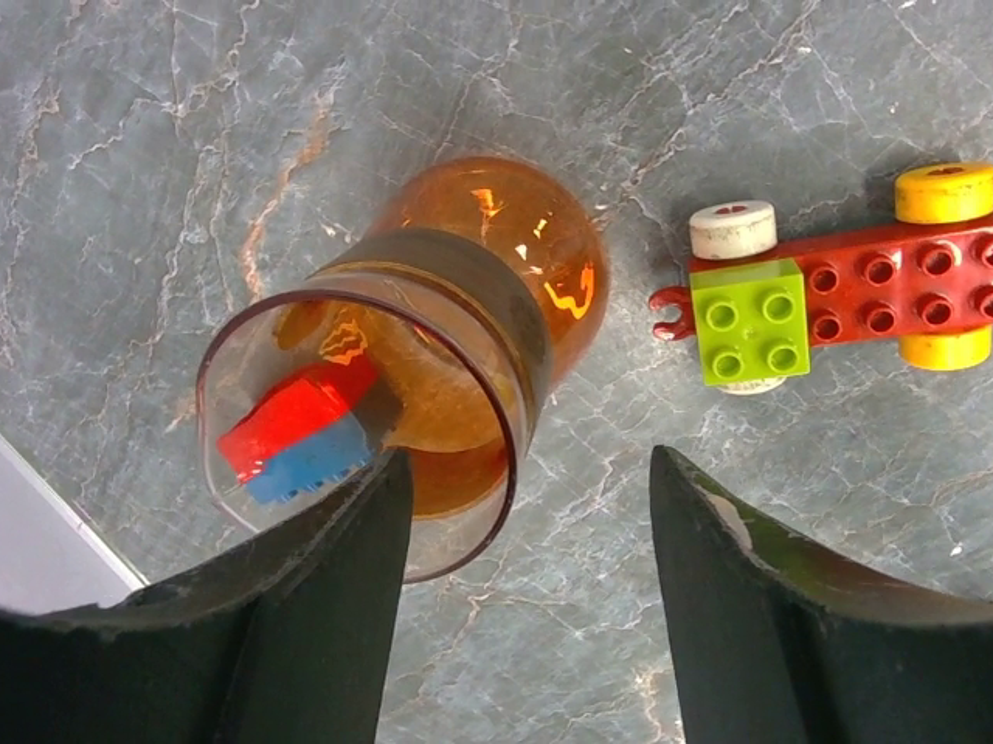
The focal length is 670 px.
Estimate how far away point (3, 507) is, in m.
0.370
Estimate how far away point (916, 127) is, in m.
0.210
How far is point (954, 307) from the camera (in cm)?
20.3
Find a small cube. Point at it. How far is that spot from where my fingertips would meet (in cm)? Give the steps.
Where the fingertips would meet: pixel (527, 458), depth ~ 14.9 cm
Small cube: pixel (747, 298), depth ~ 19.6 cm
Forward = object depth - fingertip depth = 19.6 - 14.9 = 4.7 cm
Right of the fingertips ~ 6.3 cm
Down from the fingertips ~ -4.1 cm
Total distance = sqrt(forward**2 + right**2 + down**2) = sqrt(4.7**2 + 6.3**2 + (-4.1)**2) = 8.9 cm
